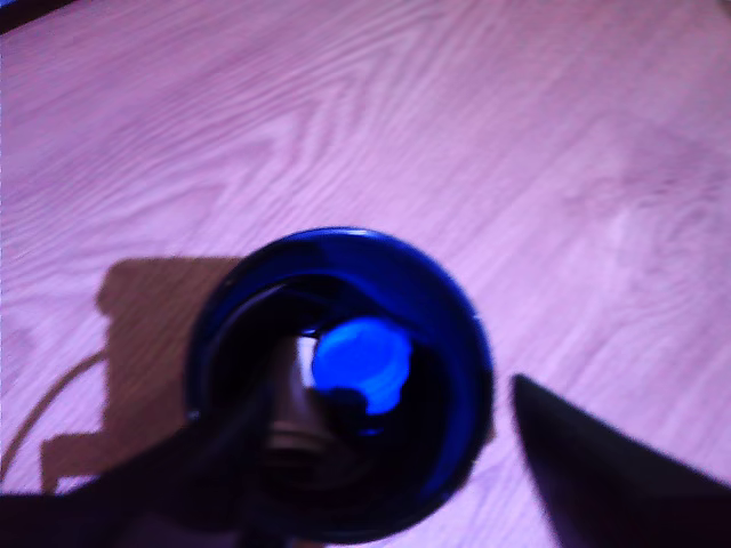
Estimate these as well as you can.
Operator: What's the distance to the spot at pixel (238, 114) from the camera position?
A: 27cm B: 68cm C: 43cm
Robot: A: 27cm
Operator: What's the camera depth reading for the spot at pixel (190, 407)?
A: 13cm B: 6cm C: 3cm D: 1cm
Robot: A: 13cm
Operator: Work out how far the spot at pixel (30, 369) is from the camera's viewpoint.
A: 4cm B: 12cm C: 7cm D: 21cm
Robot: D: 21cm
Operator: From where the camera is, is the spot at pixel (8, 505) the more distant one compared to the spot at pixel (113, 82)?
A: Yes B: No
Robot: B: No
